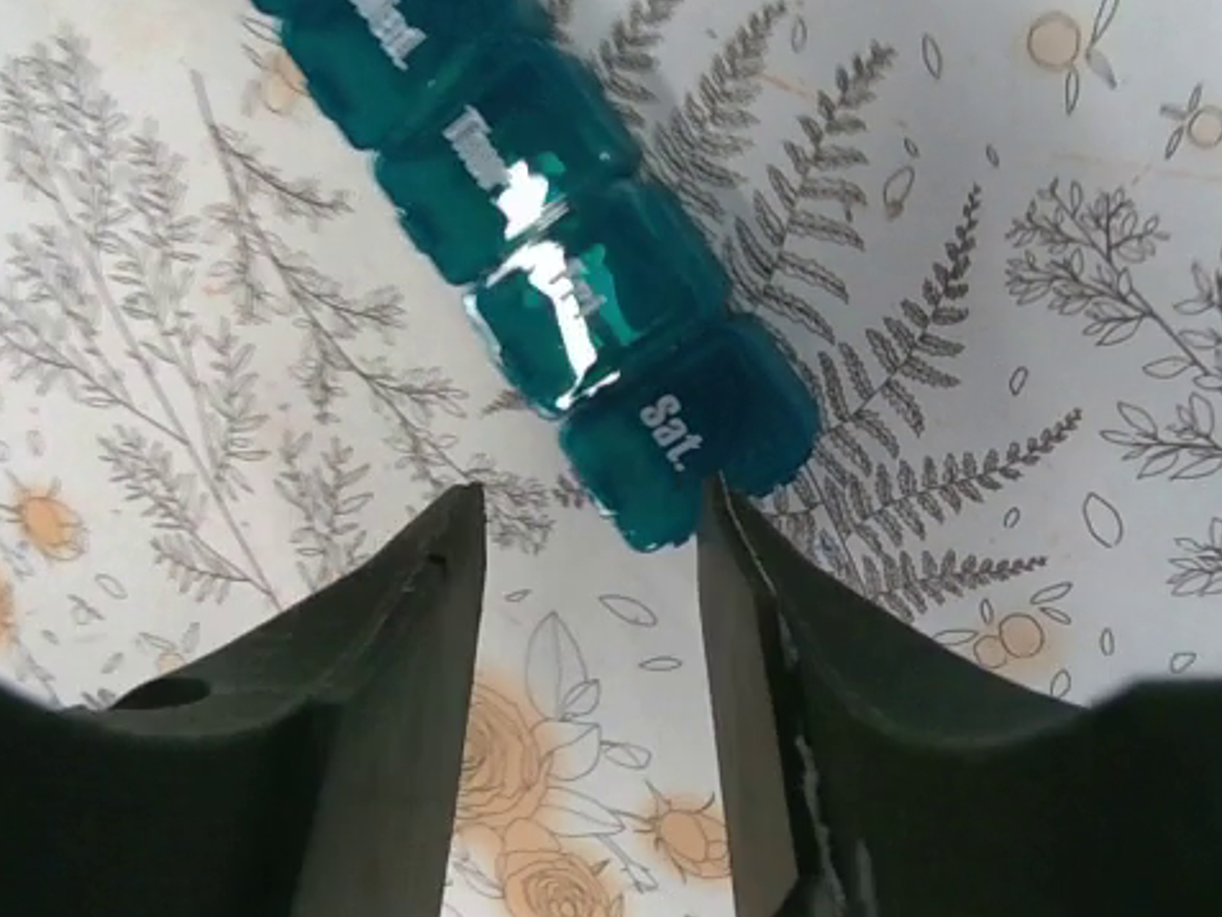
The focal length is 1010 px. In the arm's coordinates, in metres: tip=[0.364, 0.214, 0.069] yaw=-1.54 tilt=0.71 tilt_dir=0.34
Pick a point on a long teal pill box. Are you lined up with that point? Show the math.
Long teal pill box: at (413, 32)
Going straight down, the gripper lands at: (632, 458)
Error right in the picture ≈ -0.038 m
Error up in the picture ≈ 0.071 m
Picture right, in the arm's axes = (cos(yaw), sin(yaw)) = (cos(-1.54), sin(-1.54)) = (0.031, -1.000)
Picture up, in the arm's axes = (-sin(yaw), cos(yaw)) = (1.000, 0.031)
Move = error right × picture right + error up × picture up = -0.038 × (0.031, -1.000) + 0.071 × (1.000, 0.031) = (0.070, 0.040) m
Goal = tip + move = (0.364, 0.214) + (0.070, 0.040) = (0.434, 0.254) m
Distance to move = √(0.070² + 0.040²) = 0.081 m
Lined up (within 0.02 m)? 0.081 ≥ 0.02, so no
